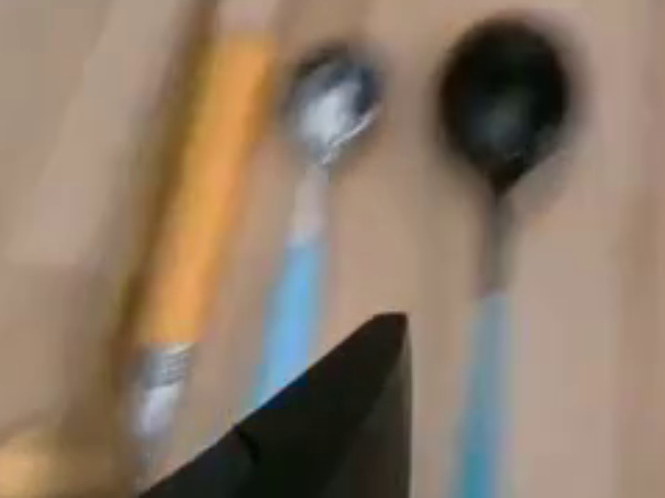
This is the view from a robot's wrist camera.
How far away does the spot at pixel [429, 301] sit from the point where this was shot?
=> It's about 23.6 cm away.
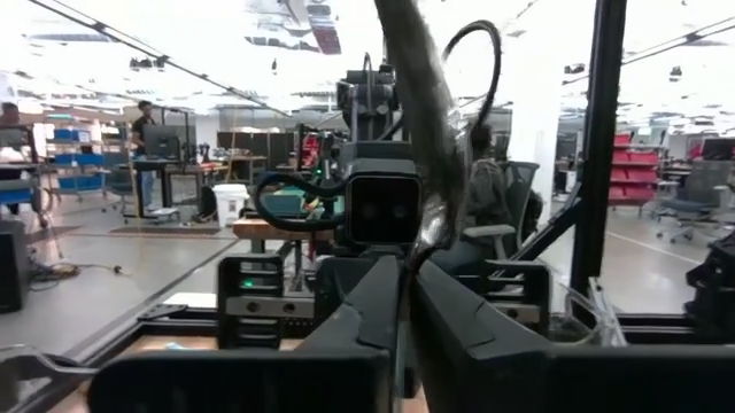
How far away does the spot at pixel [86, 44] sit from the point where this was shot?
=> It's about 457.7 cm away.
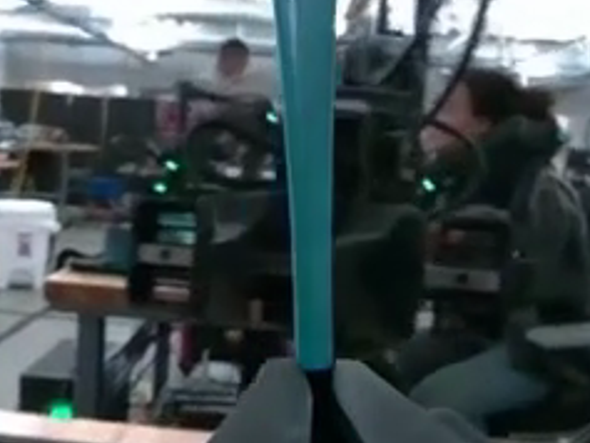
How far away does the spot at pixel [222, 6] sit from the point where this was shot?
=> It's about 536.4 cm away.
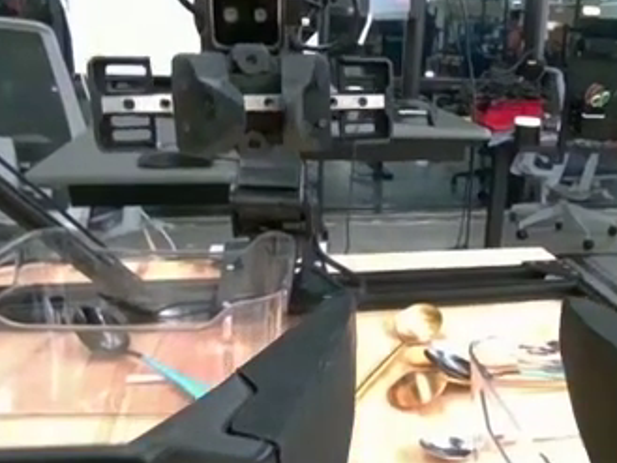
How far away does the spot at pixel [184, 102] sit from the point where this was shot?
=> It's about 36.9 cm away.
